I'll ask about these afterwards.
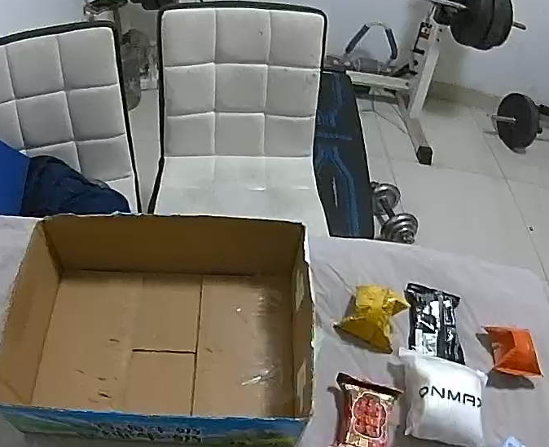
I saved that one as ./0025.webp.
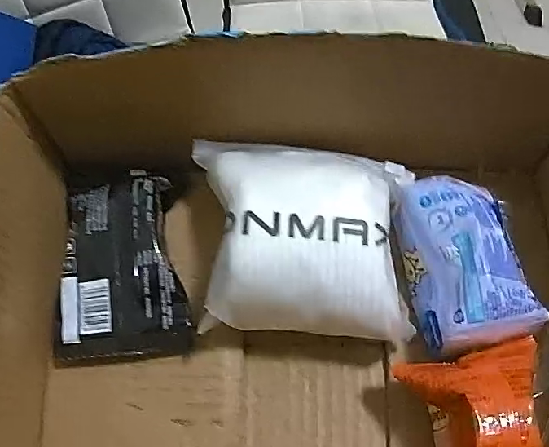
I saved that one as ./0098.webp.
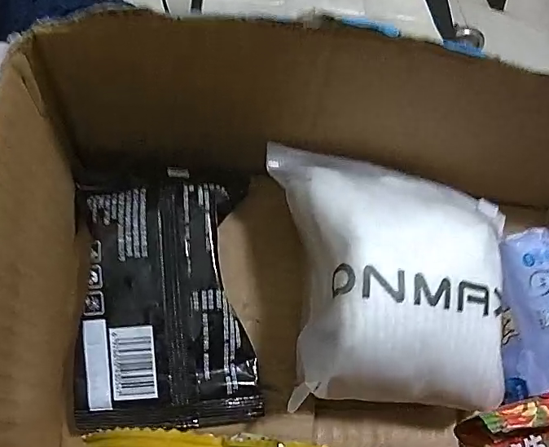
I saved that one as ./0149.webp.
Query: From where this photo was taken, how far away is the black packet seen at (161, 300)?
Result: approximately 20.4 cm
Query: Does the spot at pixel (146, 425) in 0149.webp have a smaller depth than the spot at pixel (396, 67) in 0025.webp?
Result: yes
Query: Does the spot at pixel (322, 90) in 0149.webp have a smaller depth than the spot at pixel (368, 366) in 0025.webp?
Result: yes
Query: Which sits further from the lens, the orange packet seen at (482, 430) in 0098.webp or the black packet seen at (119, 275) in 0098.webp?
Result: the black packet
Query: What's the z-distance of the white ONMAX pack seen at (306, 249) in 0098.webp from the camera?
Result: approximately 23.9 cm
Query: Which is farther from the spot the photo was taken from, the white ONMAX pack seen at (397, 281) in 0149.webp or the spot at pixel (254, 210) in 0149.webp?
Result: the spot at pixel (254, 210) in 0149.webp
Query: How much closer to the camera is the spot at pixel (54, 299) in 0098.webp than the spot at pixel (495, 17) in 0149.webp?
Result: 127.4 cm
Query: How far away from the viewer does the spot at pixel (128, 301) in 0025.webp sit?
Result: approximately 62.4 cm
